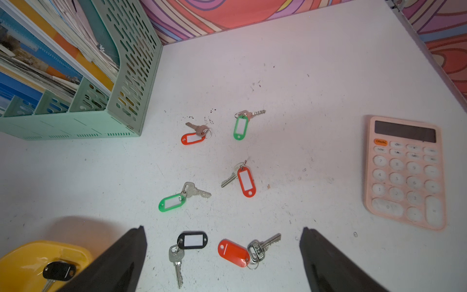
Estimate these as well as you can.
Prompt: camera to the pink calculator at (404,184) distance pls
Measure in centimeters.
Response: Depth: 23.1 centimeters.

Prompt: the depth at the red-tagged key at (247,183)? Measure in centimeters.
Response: About 27.7 centimeters.

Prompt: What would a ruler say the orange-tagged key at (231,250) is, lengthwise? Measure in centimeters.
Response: 5.0 centimeters or so.

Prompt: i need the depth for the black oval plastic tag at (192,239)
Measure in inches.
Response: Close to 10.3 inches.

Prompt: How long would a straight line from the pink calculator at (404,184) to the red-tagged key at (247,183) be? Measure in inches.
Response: Somewhere around 8.7 inches.

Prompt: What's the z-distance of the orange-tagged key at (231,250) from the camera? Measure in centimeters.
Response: About 24.7 centimeters from the camera.

